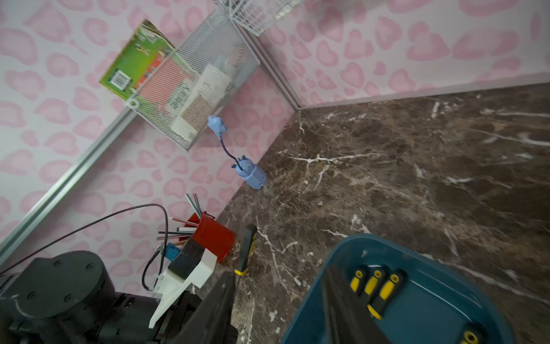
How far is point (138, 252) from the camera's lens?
2.112ft

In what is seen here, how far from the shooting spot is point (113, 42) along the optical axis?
0.52 meters

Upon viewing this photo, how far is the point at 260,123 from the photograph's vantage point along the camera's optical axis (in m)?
0.76

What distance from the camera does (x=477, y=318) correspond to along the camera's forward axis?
0.19m

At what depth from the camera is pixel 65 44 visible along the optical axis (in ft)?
1.56

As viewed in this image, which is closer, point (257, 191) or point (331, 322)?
point (331, 322)

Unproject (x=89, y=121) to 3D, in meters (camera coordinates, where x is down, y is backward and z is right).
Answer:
(-0.131, -0.524, -0.502)

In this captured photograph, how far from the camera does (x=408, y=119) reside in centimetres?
39.0

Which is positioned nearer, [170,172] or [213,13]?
[213,13]

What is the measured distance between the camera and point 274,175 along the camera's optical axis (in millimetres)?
604

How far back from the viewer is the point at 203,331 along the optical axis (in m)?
0.06

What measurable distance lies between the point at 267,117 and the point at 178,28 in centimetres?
37.9

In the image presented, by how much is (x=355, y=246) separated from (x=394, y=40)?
39.7cm

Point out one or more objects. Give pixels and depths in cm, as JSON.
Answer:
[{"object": "green book", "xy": [139, 56], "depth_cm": 49.0}]

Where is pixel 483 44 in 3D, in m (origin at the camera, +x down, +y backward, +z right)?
(-0.196, -0.316, 0.347)

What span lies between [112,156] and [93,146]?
56 mm

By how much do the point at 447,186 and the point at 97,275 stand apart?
1.430 ft

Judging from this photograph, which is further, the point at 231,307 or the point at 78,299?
the point at 78,299
